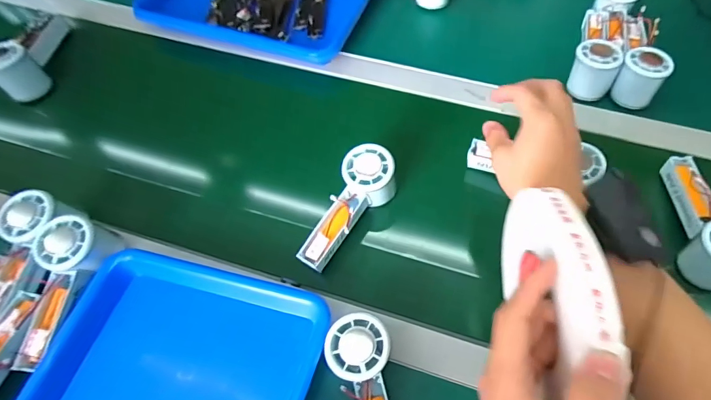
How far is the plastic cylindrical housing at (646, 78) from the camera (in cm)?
53.5
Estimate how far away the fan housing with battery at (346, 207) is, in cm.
46.3
